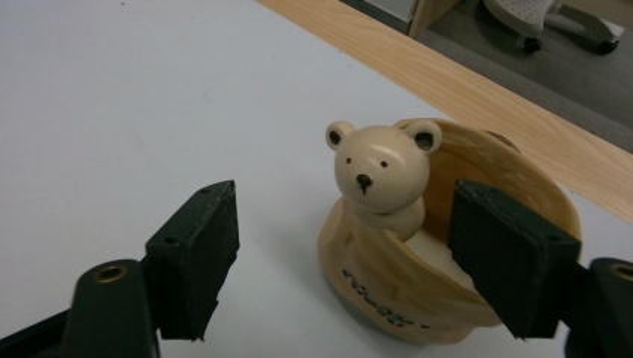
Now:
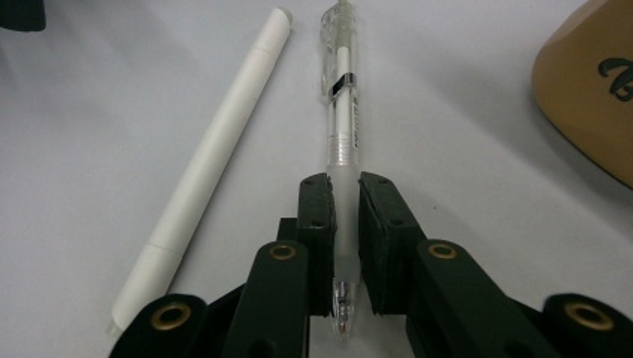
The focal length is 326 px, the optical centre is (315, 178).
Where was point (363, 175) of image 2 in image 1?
out of view
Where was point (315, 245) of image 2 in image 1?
on the gripper
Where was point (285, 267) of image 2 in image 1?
on the gripper
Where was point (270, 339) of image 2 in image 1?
on the gripper
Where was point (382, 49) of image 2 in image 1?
out of view
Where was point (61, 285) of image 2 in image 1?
out of view
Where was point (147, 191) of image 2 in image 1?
out of view
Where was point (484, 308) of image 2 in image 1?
on the gripper
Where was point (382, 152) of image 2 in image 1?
out of view
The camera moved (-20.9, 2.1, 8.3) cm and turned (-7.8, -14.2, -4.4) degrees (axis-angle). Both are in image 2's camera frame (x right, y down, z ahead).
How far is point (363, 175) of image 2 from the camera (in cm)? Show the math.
In image 1: out of view, so can't triangulate
Estimated depth ≈ 9.4 cm
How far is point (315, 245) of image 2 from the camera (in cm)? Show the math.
In image 1: it moves with the camera, so can't triangulate
Estimated depth ≈ 7.2 cm
